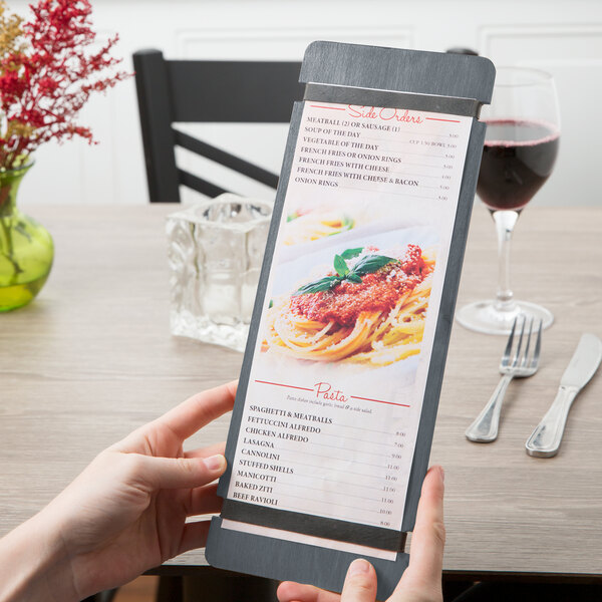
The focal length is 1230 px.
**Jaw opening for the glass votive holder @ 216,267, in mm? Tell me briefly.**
Roughly 68 mm.

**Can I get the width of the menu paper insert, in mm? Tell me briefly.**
Somewhere near 101 mm.

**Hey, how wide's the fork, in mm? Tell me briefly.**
Close to 22 mm.

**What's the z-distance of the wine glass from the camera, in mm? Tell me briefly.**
Looks like 909 mm.

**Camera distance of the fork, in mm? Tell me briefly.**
Around 881 mm.

